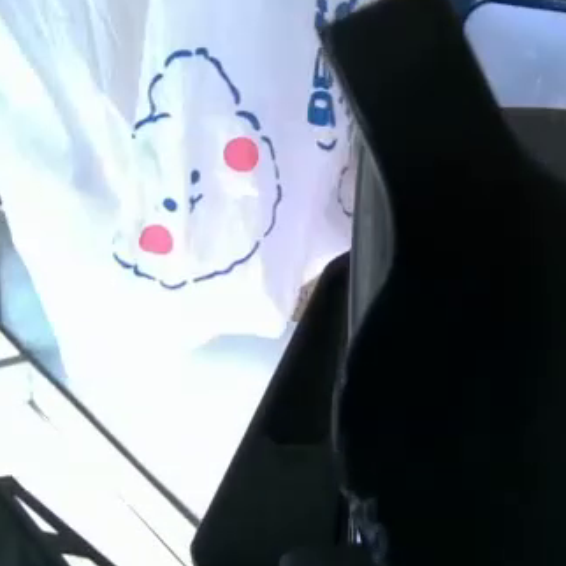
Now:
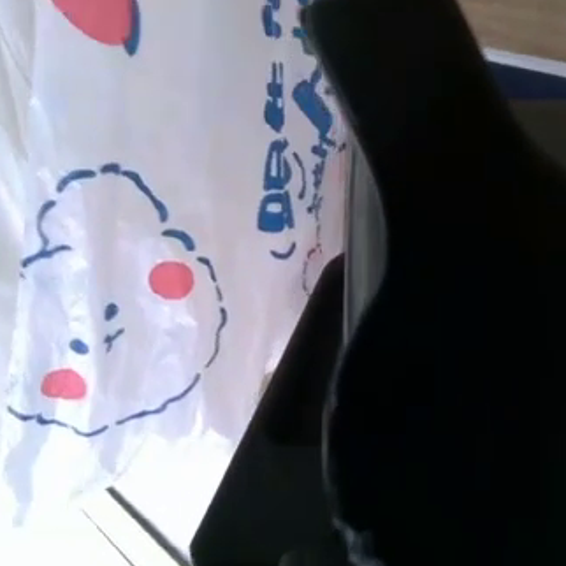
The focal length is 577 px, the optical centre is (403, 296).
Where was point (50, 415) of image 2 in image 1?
[143, 268]
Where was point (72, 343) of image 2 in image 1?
[165, 201]
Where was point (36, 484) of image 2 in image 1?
[128, 337]
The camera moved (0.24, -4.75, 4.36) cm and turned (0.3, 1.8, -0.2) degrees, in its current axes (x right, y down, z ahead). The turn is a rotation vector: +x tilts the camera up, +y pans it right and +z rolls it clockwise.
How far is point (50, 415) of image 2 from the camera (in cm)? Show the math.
In image 1: (143, 268)
Lens distortion: small
With the camera's turn undone = (143, 268) rotated by (-0.3, -1.8, 0.2) degrees = (121, 270)
Parallax in y = 270 - 415 = -145 px
Pixels from centre = 270 - 296 = -26 px
Depth = (focal length × move down - pixels from centre × move ahead) / parallax = (577 × (-4.75) - (-26) × 4.36) / (-145) = (-2740.75 - (-113.36)) / (-145) = -2627.39 / (-145) = 18.1 cm
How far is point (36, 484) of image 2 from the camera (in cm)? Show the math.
In image 1: (128, 337)
Lens distortion: small
With the camera's turn undone = (128, 337) rotated by (-0.3, -1.8, 0.2) degrees = (105, 340)
Parallax in y = 340 - 484 = -144 px
Pixels from centre = 340 - 296 = 44 px
Depth = (focal length × move down - pixels from centre × move ahead) / parallax = (577 × (-4.75) - 44 × 4.36) / (-144) = (-2740.75 - 191.84) / (-144) = -2932.59 / (-144) = 20.4 cm
